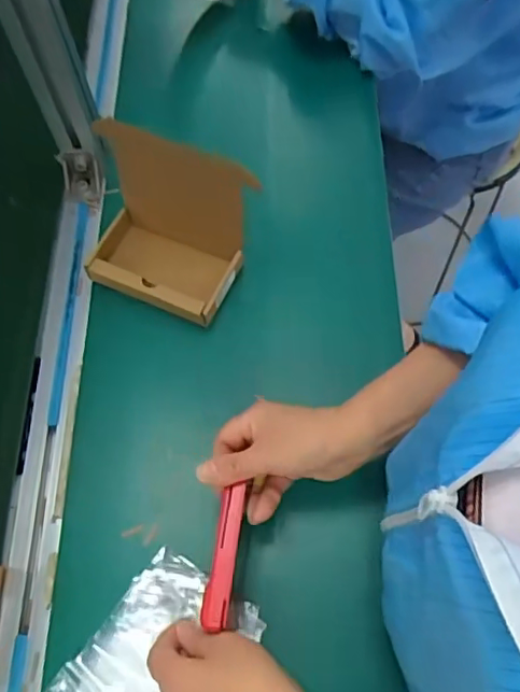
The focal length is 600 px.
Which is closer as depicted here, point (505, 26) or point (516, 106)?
point (505, 26)

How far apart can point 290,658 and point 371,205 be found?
77.2cm

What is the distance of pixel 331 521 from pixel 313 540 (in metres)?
0.021

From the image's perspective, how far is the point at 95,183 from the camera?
0.667 m

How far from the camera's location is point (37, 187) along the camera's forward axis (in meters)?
0.653

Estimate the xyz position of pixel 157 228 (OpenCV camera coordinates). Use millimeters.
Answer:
(-104, -119, 614)

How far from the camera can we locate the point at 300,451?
0.427 meters

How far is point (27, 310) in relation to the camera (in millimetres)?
763

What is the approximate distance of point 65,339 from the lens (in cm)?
59.2

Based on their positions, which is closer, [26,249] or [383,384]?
[383,384]

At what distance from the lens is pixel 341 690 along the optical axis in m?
0.447

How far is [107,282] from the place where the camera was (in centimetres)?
58.9

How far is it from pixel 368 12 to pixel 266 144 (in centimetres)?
24.8

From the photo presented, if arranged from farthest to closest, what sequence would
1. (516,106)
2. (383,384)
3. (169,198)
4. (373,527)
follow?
(516,106), (169,198), (373,527), (383,384)

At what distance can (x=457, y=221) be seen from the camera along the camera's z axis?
1383mm

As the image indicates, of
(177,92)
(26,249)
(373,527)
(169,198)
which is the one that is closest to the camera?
(373,527)

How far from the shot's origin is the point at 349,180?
98.1cm

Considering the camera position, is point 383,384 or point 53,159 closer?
point 383,384

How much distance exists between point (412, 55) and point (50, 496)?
61.9cm

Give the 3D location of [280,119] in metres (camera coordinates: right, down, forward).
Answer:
(0.028, -0.315, 0.849)

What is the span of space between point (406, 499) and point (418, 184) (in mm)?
772

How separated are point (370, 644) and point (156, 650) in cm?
16.4

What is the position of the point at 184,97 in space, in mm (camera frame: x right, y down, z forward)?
(-99, -327, 802)
